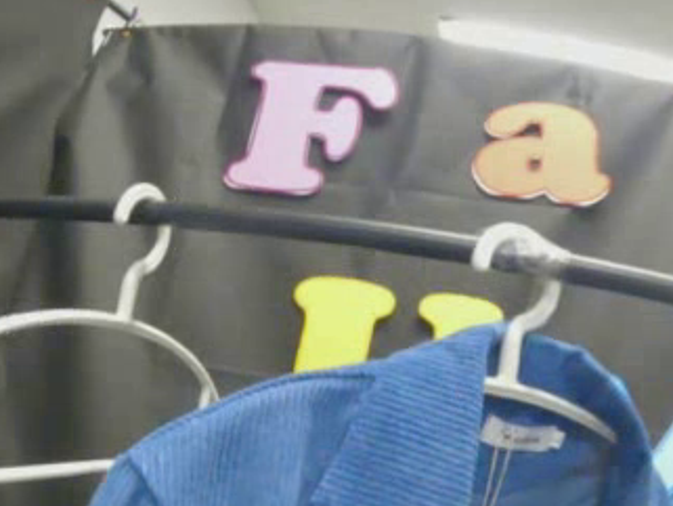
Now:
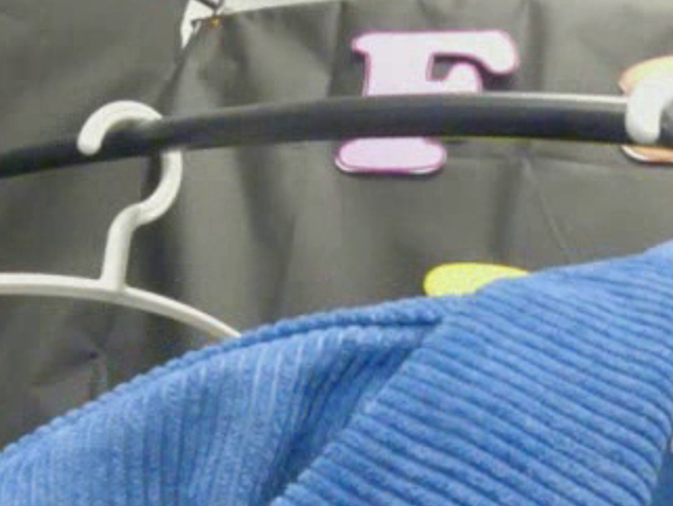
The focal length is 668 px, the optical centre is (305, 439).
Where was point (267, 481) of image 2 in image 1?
[306, 455]
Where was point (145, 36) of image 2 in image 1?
[62, 43]
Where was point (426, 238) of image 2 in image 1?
[300, 256]
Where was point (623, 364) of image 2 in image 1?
[460, 394]
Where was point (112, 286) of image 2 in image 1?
[126, 319]
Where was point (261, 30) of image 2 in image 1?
[168, 46]
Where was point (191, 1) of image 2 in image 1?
[107, 10]
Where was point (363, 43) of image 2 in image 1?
[262, 69]
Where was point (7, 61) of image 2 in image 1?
out of view
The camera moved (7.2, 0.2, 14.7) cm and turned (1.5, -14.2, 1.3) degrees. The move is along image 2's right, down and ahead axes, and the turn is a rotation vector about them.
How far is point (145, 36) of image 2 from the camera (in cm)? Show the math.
Match in image 1: (62, 43)
Lens distortion: too large to triangulate
Estimated depth: about 105.4 cm
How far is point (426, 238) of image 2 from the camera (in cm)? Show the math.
Match in image 1: (300, 256)
Lens distortion: too large to triangulate
Estimated depth: about 92.0 cm
